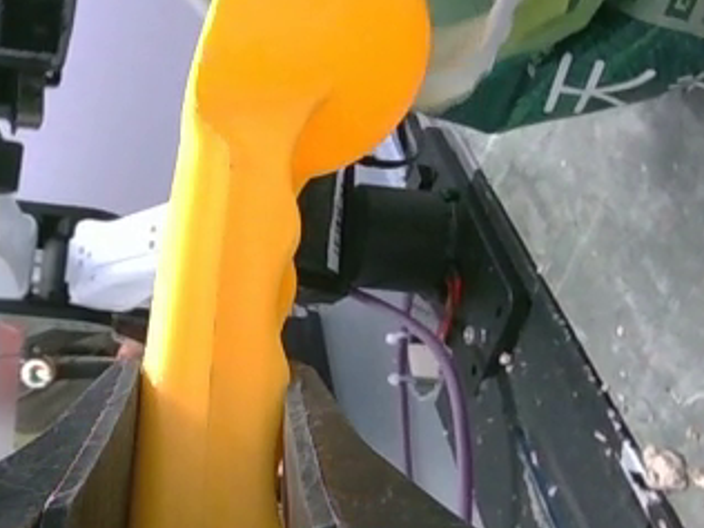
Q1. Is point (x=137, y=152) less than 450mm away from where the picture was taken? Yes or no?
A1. No

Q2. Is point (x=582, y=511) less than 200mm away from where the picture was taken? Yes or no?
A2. No

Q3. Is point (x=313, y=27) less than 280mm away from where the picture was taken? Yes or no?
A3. Yes

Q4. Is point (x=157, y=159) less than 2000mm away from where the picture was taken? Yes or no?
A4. Yes

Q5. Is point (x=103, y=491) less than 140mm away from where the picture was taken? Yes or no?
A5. Yes

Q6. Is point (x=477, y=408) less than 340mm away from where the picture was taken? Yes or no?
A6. No

